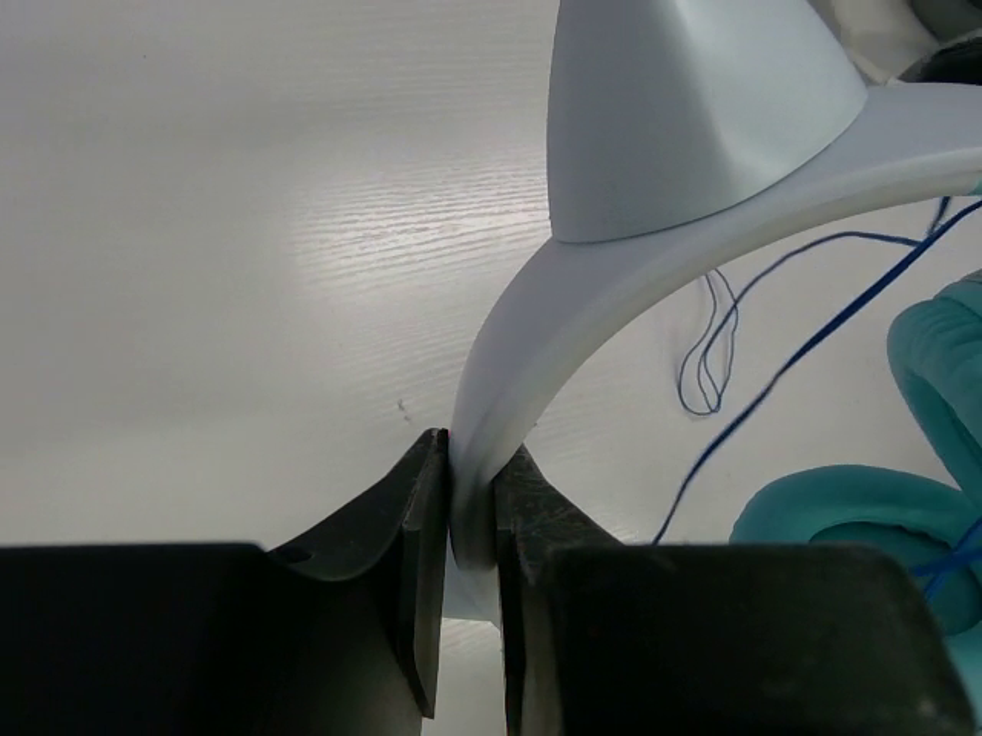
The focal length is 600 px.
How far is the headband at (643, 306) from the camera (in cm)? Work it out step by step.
Actual span ≈ 9.5 cm
Edges: (450, 457), (927, 85)
Apparent span = sqrt((927 - 450)^2 + (457 - 85)^2) = 605 px
Depth = focal length * actual span / apparent span = 600 * 9.5 / 605 = 9.4 cm
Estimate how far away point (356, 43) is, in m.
0.328
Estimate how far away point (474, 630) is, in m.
0.327
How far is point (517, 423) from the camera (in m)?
0.106
